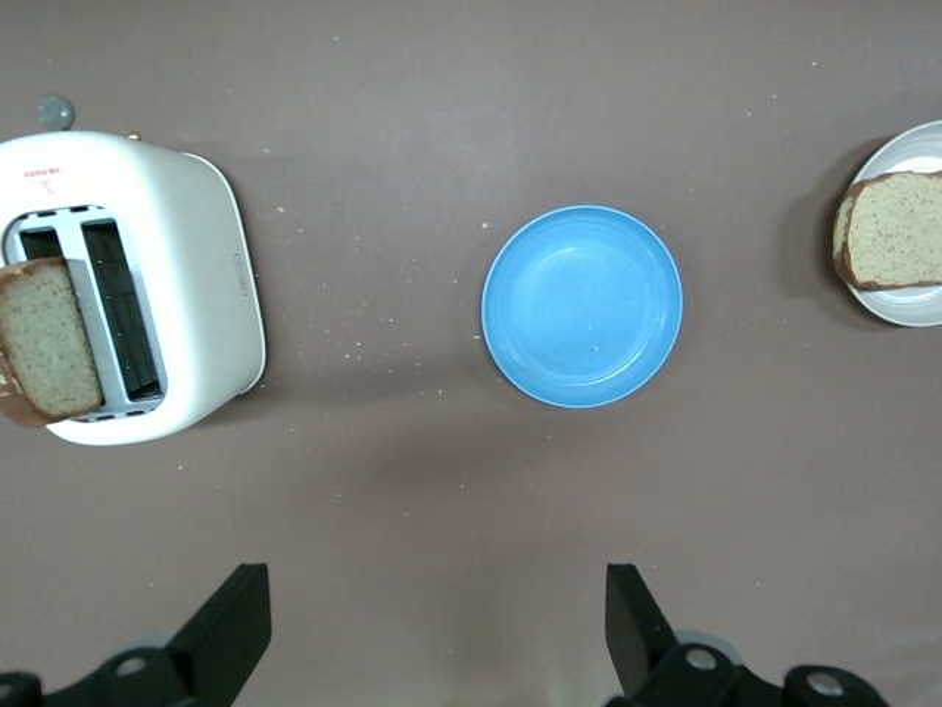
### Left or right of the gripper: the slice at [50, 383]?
Hmm, left.

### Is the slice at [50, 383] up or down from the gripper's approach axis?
To aim directly at the slice at [50, 383], the end effector must shift, in its own frame, up.

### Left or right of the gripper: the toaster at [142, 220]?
Hmm, left.

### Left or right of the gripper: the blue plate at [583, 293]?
Hmm, right.

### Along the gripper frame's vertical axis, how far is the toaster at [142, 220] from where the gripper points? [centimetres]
The TCP, moving up or down in the gripper's own frame to center on the toaster at [142, 220], needs to go 13.8 cm up.

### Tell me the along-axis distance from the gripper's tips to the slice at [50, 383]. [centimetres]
About 20.5 cm.

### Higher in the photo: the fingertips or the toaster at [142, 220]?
In the photo, the toaster at [142, 220] appears higher than the fingertips.

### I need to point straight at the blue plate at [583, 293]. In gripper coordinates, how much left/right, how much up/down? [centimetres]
Move the gripper 11.7 cm right and 9.2 cm up.

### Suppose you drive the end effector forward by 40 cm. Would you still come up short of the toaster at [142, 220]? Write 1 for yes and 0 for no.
0

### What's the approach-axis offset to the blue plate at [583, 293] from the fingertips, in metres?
About 0.417 m, forward only.

